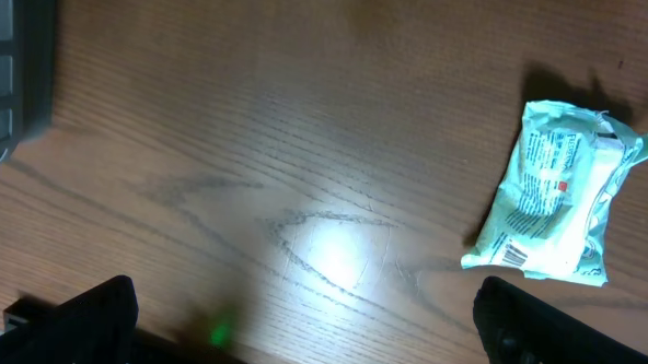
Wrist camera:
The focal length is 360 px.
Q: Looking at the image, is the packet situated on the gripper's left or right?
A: right
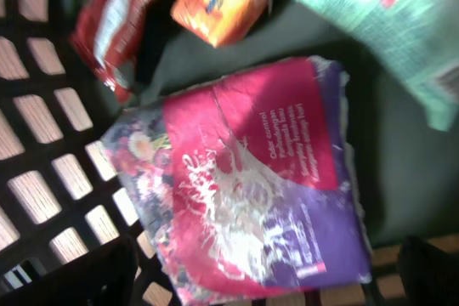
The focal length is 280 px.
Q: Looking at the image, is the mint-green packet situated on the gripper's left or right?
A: right
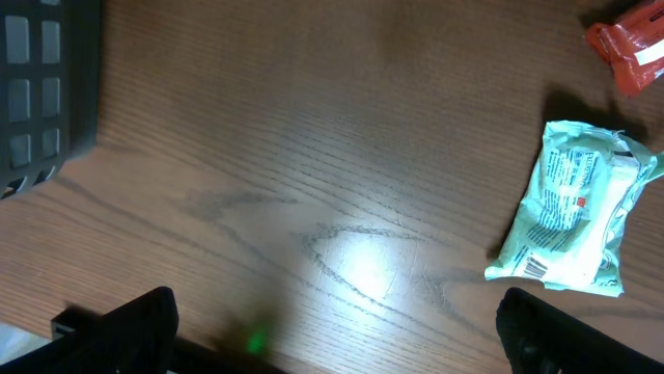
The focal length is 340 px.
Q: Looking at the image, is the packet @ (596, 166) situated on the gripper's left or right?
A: right
